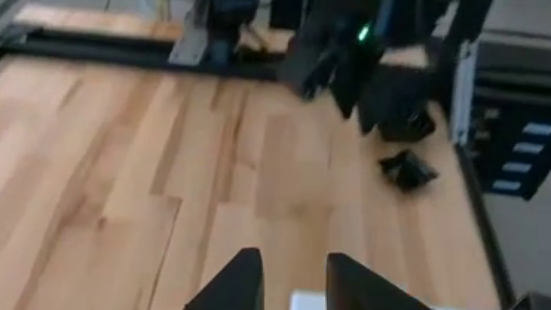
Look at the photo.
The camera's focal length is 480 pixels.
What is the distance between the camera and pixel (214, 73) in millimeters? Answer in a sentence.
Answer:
From the look of it, pixel (214, 73) is 796mm from the camera.
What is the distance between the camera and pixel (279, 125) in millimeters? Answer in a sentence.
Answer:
From the look of it, pixel (279, 125) is 712mm from the camera.
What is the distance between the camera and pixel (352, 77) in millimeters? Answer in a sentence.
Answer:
From the look of it, pixel (352, 77) is 512mm from the camera.
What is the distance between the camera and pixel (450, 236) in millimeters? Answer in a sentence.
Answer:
From the look of it, pixel (450, 236) is 575mm from the camera.
